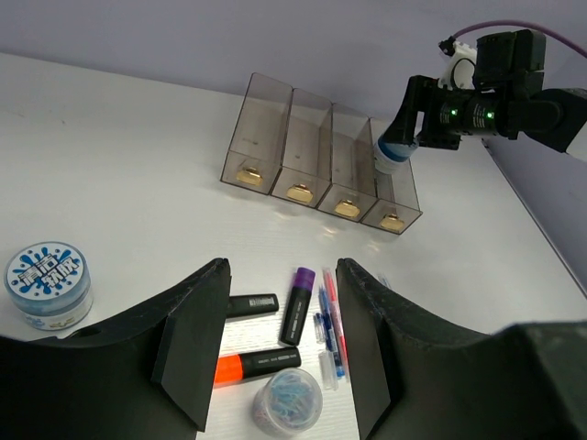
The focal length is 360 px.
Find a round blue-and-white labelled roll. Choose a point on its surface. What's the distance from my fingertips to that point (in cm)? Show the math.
Where the fingertips would meet: pixel (281, 264), depth ≈ 14.9 cm
Round blue-and-white labelled roll: pixel (48, 274), depth ≈ 31.8 cm
Ahead = object depth − fingertip depth = 31.8 − 14.9 = 16.9 cm
Right of the fingertips ≈ -21.6 cm
Down from the fingertips ≈ 2.8 cm
Straight-line distance = √(ahead² + right² + down²) = √(16.9² + (-21.6)² + 2.8²) = 27.6 cm
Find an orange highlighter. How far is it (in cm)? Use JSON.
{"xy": [237, 367], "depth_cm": 38.5}
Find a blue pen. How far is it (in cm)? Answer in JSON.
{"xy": [331, 339], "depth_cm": 45.9}
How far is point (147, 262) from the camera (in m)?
0.431
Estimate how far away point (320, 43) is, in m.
0.649
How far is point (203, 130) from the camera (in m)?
0.594
